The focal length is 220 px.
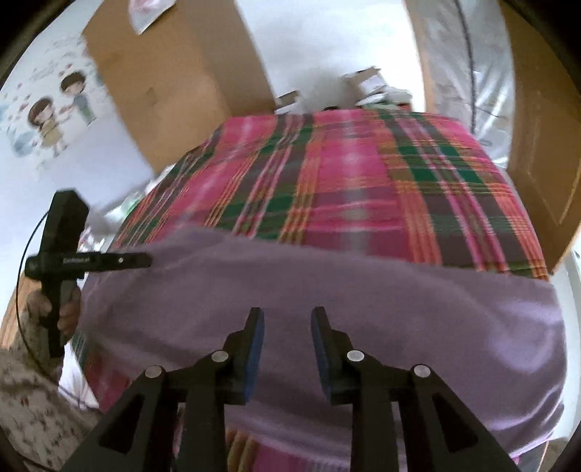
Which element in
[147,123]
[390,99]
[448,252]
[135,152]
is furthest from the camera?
[135,152]

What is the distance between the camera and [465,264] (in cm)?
15.2

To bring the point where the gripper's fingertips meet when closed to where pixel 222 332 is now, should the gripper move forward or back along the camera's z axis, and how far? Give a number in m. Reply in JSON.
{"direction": "forward", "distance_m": 0.043}

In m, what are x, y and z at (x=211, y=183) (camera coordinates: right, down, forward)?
(-0.153, -0.143, 0.413)

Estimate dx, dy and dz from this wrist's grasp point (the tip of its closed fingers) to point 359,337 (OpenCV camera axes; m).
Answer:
(0.047, 0.019, 0.009)

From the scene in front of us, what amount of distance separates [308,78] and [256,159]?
113.6cm

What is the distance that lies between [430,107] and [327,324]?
1.482 metres

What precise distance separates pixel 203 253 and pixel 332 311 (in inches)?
6.08

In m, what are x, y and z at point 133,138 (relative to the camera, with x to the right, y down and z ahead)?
(-1.065, -0.796, 1.101)

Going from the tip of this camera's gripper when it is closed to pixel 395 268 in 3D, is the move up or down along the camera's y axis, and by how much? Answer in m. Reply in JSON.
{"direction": "up", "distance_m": 0.025}

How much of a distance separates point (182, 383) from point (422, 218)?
9.44 inches

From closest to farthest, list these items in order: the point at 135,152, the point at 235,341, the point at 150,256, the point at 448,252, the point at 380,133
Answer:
the point at 235,341 < the point at 448,252 < the point at 150,256 < the point at 380,133 < the point at 135,152

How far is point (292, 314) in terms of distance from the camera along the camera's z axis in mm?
169

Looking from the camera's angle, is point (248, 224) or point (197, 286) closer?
point (197, 286)

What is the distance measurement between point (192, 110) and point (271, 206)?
3.250ft

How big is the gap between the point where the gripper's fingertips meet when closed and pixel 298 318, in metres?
0.038

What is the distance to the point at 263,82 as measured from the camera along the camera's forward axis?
109.0 cm

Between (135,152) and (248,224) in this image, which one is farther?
(135,152)

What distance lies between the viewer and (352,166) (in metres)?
0.299

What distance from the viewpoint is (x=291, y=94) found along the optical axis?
117.3 centimetres

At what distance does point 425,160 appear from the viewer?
0.863 feet

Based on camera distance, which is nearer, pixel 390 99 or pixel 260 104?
pixel 390 99

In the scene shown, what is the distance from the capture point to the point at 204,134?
0.982 metres

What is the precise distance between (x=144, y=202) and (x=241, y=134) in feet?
1.059

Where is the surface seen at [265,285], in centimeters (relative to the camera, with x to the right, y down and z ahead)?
(-2.0, 2.7, 19.4)

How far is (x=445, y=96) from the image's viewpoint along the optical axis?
0.955m

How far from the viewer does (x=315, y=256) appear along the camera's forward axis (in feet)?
0.660
